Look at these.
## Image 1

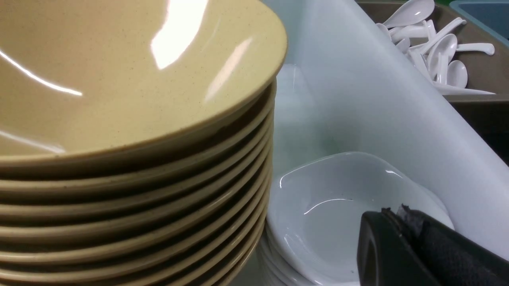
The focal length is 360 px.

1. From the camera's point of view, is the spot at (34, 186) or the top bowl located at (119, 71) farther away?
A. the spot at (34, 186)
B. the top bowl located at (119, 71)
B
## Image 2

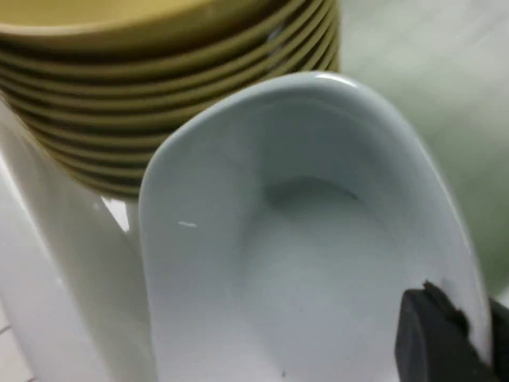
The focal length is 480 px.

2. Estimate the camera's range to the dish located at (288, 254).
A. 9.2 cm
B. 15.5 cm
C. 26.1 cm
B
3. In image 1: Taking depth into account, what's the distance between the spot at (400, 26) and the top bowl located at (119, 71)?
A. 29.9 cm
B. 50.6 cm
B
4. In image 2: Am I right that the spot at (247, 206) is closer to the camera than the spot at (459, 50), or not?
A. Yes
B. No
A
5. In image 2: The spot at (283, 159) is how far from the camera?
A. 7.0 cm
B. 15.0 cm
B
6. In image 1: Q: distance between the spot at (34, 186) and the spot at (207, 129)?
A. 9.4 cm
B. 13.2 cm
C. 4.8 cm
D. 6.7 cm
D
